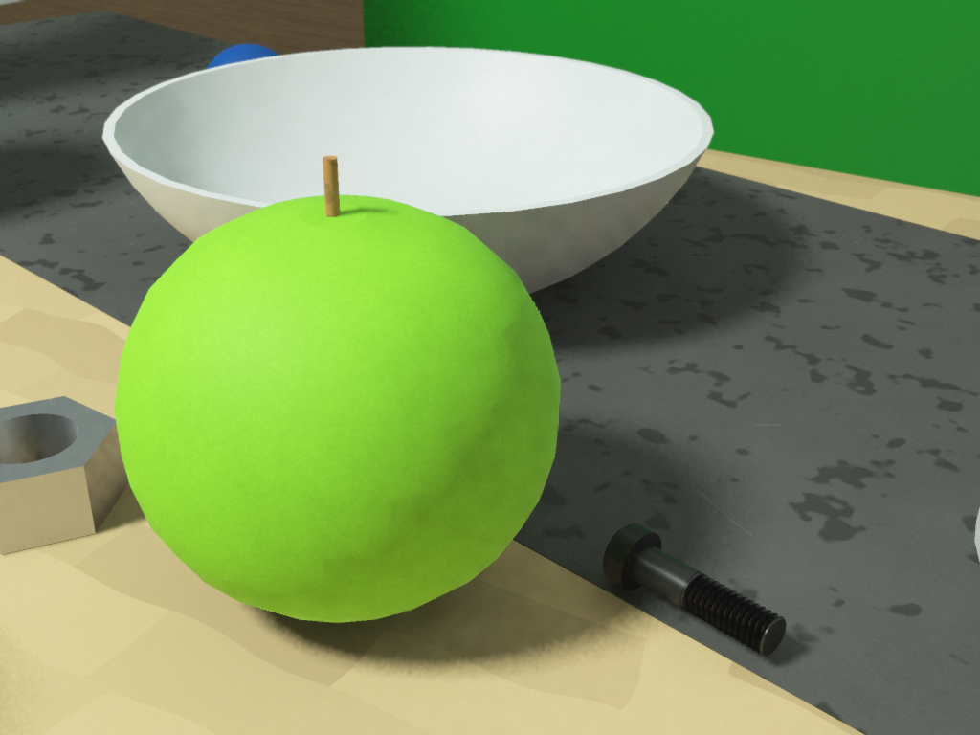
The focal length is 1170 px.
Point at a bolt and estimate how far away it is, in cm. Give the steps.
Pixel: (689, 589)
Edge pixels: (610, 542), (778, 643)
Apparent size = sqrt((778 - 610)**2 + (643 - 542)**2) = 196 px
True size ~ 3.6 cm
Depth = focal length * true size / apparent size = 1170 * 3.6 / 196 = 21.5 cm
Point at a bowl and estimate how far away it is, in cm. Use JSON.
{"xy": [422, 144], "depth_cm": 43.2}
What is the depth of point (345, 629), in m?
0.22
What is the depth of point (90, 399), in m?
0.30
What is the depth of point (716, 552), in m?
0.24
